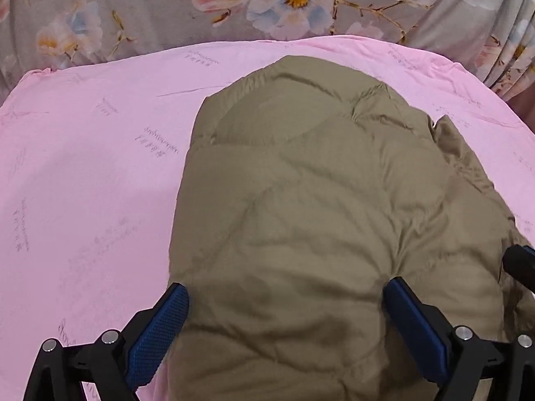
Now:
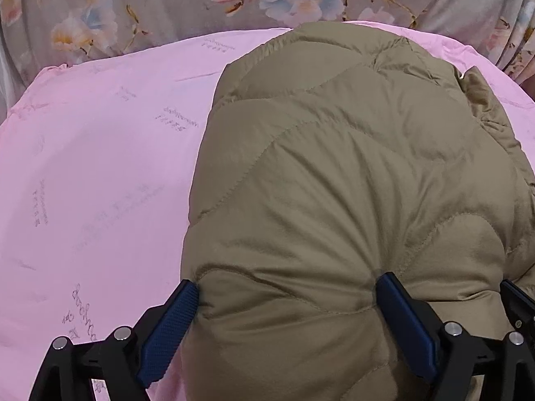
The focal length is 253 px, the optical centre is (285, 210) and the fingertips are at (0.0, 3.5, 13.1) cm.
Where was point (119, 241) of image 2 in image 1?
[101, 279]
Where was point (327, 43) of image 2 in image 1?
[309, 84]
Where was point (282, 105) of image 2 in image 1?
[263, 156]
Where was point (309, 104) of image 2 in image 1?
[290, 156]
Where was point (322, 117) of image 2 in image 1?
[304, 173]
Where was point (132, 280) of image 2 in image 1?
[116, 322]
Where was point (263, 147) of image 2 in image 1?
[245, 206]
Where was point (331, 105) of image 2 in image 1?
[312, 159]
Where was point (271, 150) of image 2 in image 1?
[252, 210]
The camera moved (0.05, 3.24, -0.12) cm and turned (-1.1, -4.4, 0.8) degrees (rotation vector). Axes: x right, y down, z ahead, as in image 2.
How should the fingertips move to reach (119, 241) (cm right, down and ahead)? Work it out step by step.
Match in image 1: (101, 279)
Lens distortion: too large to triangulate
Depth ~ 19.2 cm
Right of the camera ~ -15.0 cm
Down from the camera ~ 2.8 cm
From the fingertips = (right, down, depth) - fingertips = (-15.0, 2.8, 19.2) - (0.0, 3.5, 13.1) = (-15.0, -0.7, 6.1) cm
Between the fingers? no
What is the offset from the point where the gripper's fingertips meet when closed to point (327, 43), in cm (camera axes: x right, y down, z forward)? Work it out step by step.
Match in image 1: (309, 84)
Lens distortion: too large to triangulate
Depth ~ 17.9 cm
Right of the camera ~ 3.6 cm
Down from the camera ~ -14.2 cm
From the fingertips = (right, down, depth) - fingertips = (3.6, -14.2, 17.9) - (0.0, 3.5, 13.1) = (3.6, -17.7, 4.8) cm
Between the fingers? no
